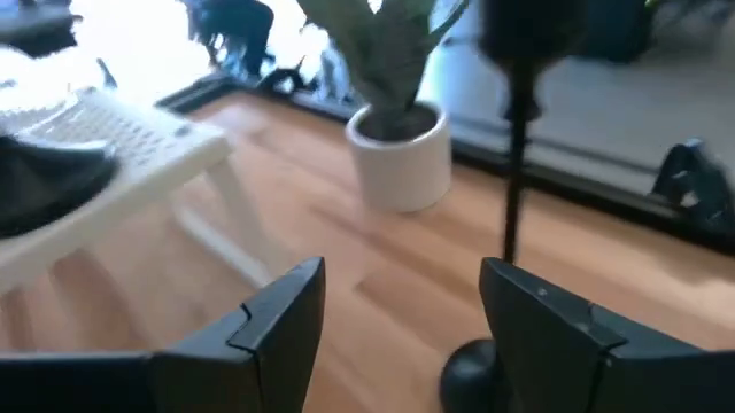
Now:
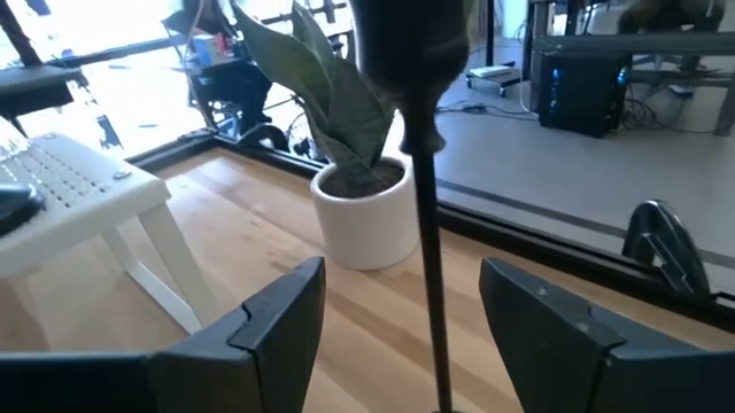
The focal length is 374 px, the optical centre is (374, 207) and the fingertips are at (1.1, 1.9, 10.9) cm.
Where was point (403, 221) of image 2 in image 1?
[437, 164]
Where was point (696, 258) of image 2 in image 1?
[728, 199]
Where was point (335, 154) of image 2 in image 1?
[372, 99]
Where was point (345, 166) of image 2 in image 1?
[381, 112]
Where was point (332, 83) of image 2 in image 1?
[375, 28]
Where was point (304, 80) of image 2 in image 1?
[346, 27]
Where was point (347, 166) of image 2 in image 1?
[383, 112]
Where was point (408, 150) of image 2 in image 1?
[506, 114]
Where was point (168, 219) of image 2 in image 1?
[230, 171]
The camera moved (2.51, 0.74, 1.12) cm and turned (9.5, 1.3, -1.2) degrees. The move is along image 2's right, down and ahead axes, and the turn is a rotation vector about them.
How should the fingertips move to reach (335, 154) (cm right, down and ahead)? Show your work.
Same point in image 1: (372, 99)
Lens distortion: small
Corrected for the turn = (372, 99) rotated by (-9.5, -1.3, 1.2) degrees = (365, 164)
Shift in x = 365 - 335 = 30 px
Pixels from centre = 365 - 374 = -9 px
Depth = (focal length * move right - pixels from centre * move ahead) / shift = (374 * 2.51 - (-9) * 1.12) / 30 = (938.74 - (-10.08)) / 30 = 948.82 / 30 = 31.6 cm
Right of the camera = (x - centre x) * depth / focal length = (335 - 374) * 31.6 / 374 = -3.3 cm
Down from the camera = (y - centre y) * depth / focal length = (154 - 207) * 31.6 / 374 = -4.5 cm
From the fingertips = (right, down, depth) - fingertips = (-3.3, -4.5, 31.6) - (1.1, 1.9, 10.9) = (-4.4, -6.4, 20.7) cm
Between the fingers? no
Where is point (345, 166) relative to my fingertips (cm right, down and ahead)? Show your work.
Same point in image 1: (381, 112)
Lens distortion: small
Corrected for the turn = (381, 112) rotated by (-9.5, -1.3, 1.2) degrees = (374, 176)
Shift in x = 374 - 345 = 29 px
Pixels from centre = 374 - 374 = 0 px
Depth = (focal length * move right - pixels from centre * move ahead) / shift = (374 * 2.51 - 0 * 1.12) / 29 = (938.74 - 0) / 29 = 938.74 / 29 = 32.4 cm
Right of the camera = (x - centre x) * depth / focal length = (345 - 374) * 32.4 / 374 = -2.5 cm
Down from the camera = (y - centre y) * depth / focal length = (166 - 207) * 32.4 / 374 = -3.6 cm
From the fingertips = (right, down, depth) - fingertips = (-2.5, -3.6, 32.4) - (1.1, 1.9, 10.9) = (-3.6, -5.5, 21.5) cm
Between the fingers? no
